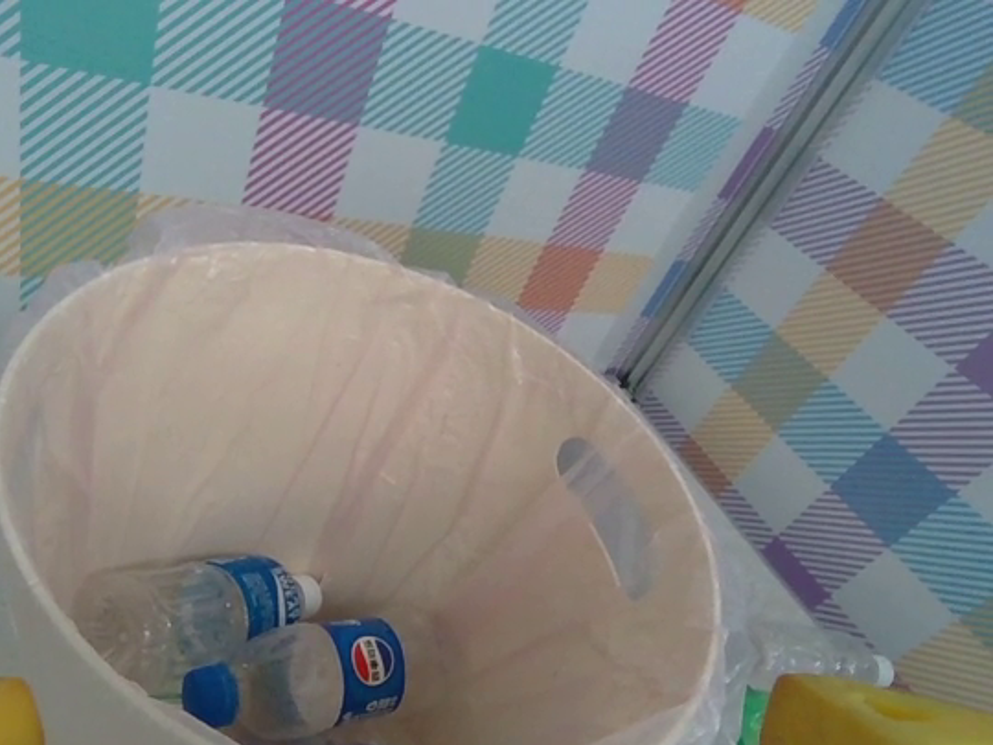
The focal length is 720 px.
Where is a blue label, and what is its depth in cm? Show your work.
Location: (370, 652)
Opposite edges: (361, 620), (374, 715)
Span in the image = sqrt((374 - 361)^2 + (715 - 620)^2) = 96 px
Actual span: about 5.0 cm
Depth = focal length * actual span / span in the image = 720 * 5.0 / 96 = 37.5 cm
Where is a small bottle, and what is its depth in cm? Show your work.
Location: (308, 679)
Opposite edges: (298, 624), (324, 729)
Span in the image = sqrt((324 - 298)^2 + (729 - 624)^2) = 108 px
Actual span: about 5.4 cm
Depth = focal length * actual span / span in the image = 720 * 5.4 / 108 = 36.0 cm
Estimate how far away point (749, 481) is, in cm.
89.8
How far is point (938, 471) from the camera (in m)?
0.72
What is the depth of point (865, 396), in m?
0.78
